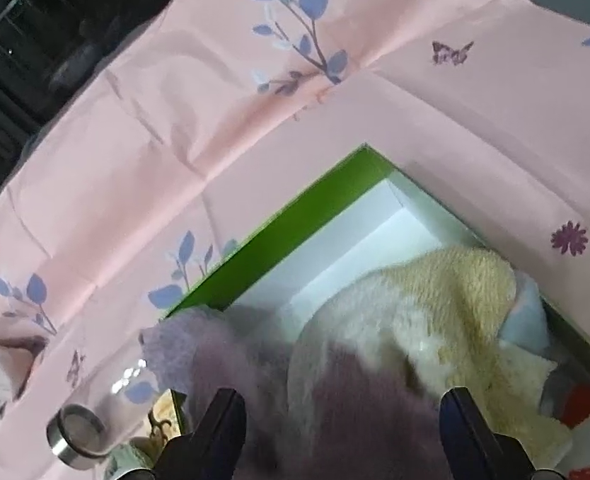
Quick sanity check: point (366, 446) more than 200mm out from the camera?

Nope.

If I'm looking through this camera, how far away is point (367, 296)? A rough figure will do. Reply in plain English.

I'd say 160mm.

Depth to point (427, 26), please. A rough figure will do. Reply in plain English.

Around 490mm.

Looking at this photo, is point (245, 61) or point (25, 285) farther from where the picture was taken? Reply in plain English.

I'd go with point (25, 285).

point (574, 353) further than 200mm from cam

Nope.

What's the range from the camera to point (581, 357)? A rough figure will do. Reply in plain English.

149mm.

